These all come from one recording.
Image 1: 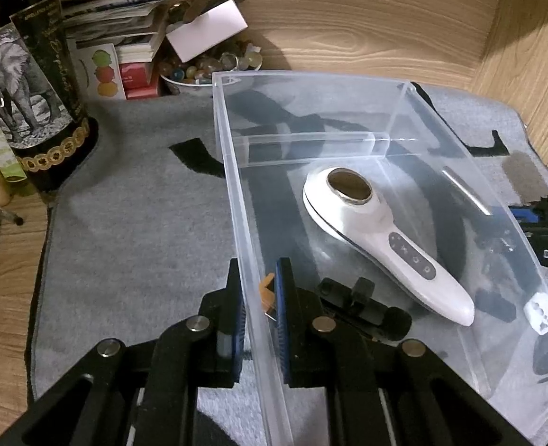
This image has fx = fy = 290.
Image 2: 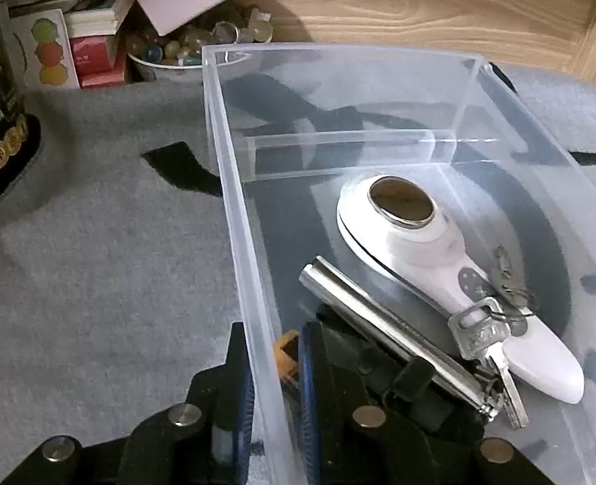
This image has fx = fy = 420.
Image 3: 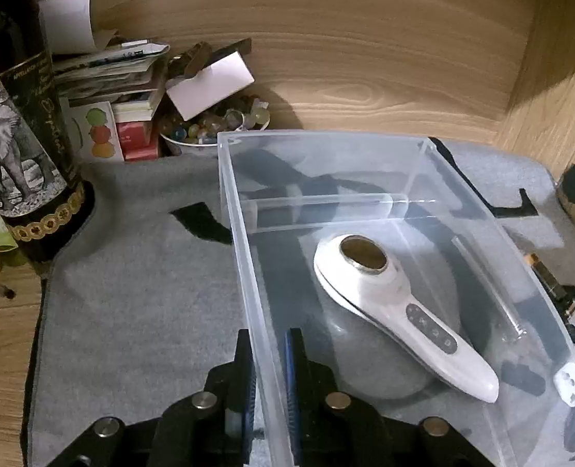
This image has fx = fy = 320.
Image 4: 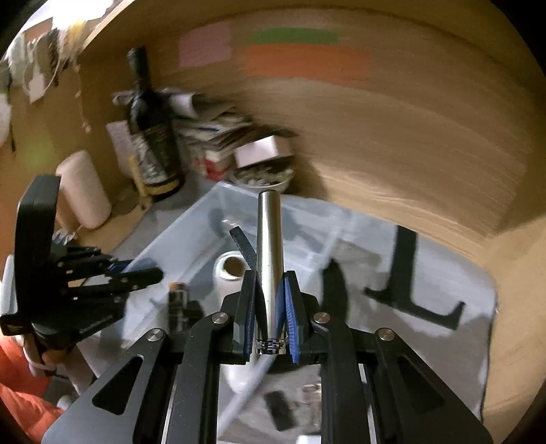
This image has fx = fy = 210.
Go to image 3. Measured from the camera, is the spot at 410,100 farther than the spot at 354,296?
yes
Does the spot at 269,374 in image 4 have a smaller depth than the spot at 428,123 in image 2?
yes
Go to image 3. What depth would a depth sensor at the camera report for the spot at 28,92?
about 11.7 cm
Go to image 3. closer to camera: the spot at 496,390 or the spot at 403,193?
the spot at 496,390
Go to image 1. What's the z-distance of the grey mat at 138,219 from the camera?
about 19.2 cm
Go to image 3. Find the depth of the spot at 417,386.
about 16.5 cm
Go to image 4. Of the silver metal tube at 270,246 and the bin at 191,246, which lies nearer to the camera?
the silver metal tube
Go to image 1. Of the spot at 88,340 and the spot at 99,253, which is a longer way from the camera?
the spot at 99,253
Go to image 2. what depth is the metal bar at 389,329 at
about 16.3 cm
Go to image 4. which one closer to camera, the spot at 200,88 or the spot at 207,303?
the spot at 207,303
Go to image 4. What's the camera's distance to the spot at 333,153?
about 33.1 cm
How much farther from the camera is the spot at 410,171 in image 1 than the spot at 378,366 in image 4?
16.9 cm
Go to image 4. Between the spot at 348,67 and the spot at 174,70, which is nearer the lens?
the spot at 348,67
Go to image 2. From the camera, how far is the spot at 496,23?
about 37.2 cm
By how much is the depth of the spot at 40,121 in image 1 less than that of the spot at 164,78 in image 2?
10.9 cm
